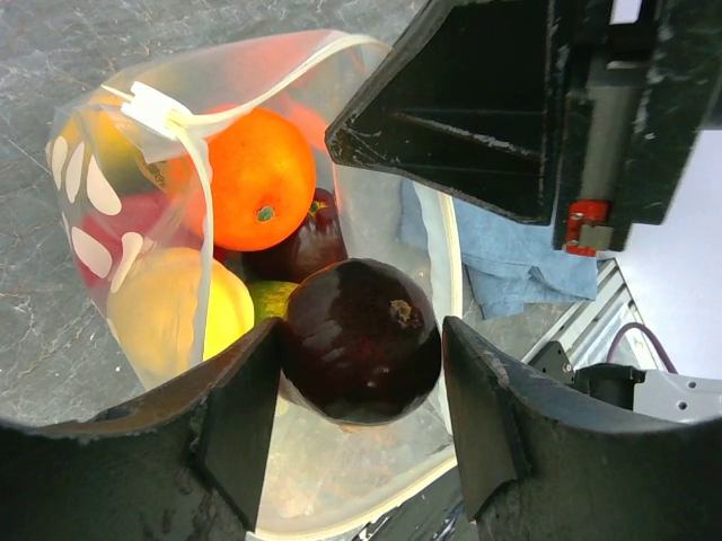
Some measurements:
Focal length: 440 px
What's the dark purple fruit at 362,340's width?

48 mm.

